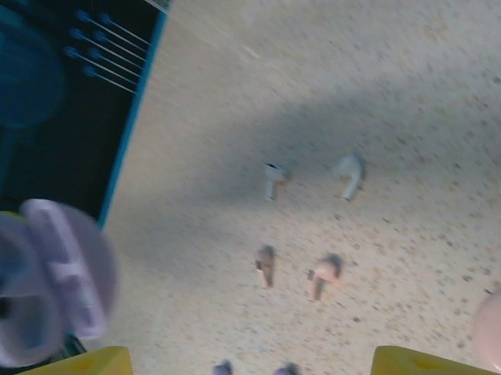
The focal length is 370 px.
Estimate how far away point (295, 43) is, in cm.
36.2
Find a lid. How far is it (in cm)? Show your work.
Location: (73, 247)
Edge pixels: (54, 201), (106, 327)
Size in pixels = sqrt((106 - 54)^2 + (327 - 201)^2) = 136 px
Physical size ≈ 4.2 cm
Depth = focal length * physical size / size in pixels = 370 * 4.2 / 136 = 11.4 cm
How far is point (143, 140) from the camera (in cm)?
63.6
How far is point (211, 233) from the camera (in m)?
0.391
